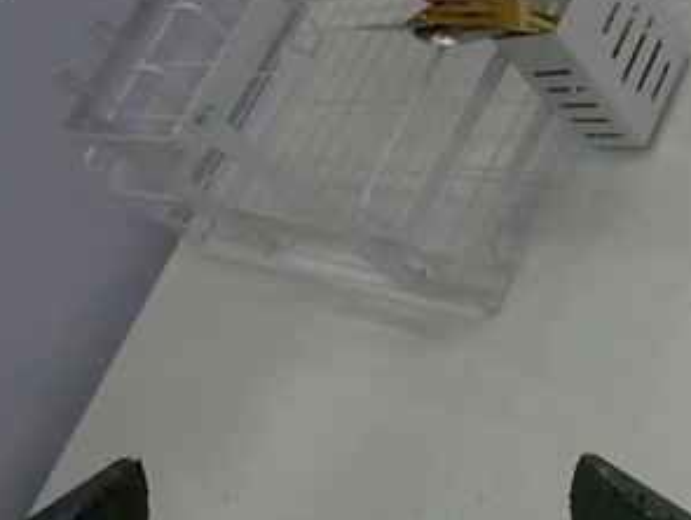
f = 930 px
Taking depth into account, the surface at (122, 76) and the surface at (214, 467) are 30.7 cm apart.
Taking depth into account, the surface at (467, 434) and the surface at (352, 479) are 9.3 cm apart.
Taking depth into account, the surface at (111, 80) and the surface at (404, 144) are 26.2 cm apart.
From the lens, the surface at (122, 76) is about 58.6 cm away.
The surface at (214, 467) is at a depth of 71.6 cm.
Relative to the camera, the surface at (404, 144) sits at a depth of 76.1 cm.
From the lens, the surface at (298, 73) is about 94.8 cm away.
